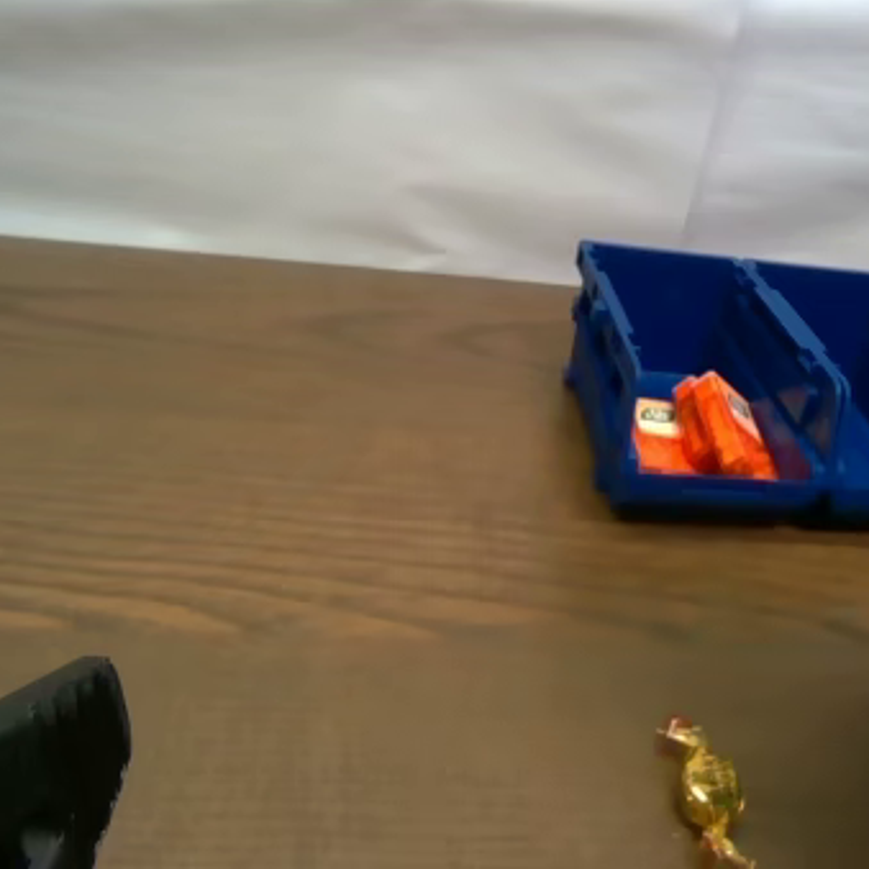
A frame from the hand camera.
pointing at the gold candy near (x=703, y=793): required horizontal and vertical move Answer: 2.2 inches to the right / 6.2 inches down.
Robot, how far forward along the approach axis is the tray near (x=736, y=490) from your fingertips? Answer: 10.2 inches.
Straight-line distance, gripper fingertips to the orange candies near (x=703, y=429)? Answer: 12.7 inches.
how much to nudge the hand left or right for the tray near (x=736, y=490) Answer: 3.4 inches to the right.
How much approach distance remains between the fingertips and the gold candy near (x=703, y=793)? Answer: 4.6 inches.
